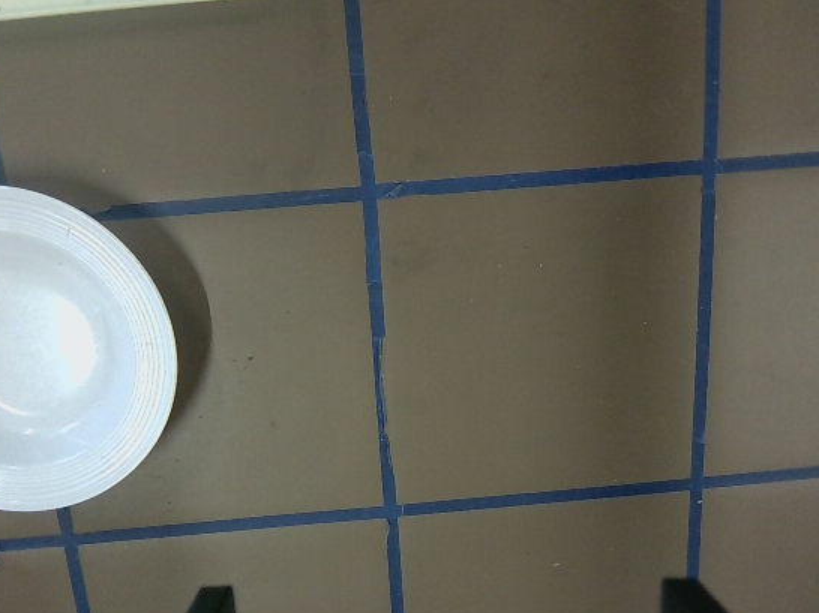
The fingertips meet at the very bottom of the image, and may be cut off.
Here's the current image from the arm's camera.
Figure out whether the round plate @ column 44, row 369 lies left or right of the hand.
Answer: The side of the gripper that the round plate is on is the left.
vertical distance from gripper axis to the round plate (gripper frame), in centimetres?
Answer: In the gripper frame, the vertical correction needed to align with the round plate is 0.5 cm up.
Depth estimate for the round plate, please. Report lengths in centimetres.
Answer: Relative to the camera, the round plate sits at a depth of 48.7 cm.
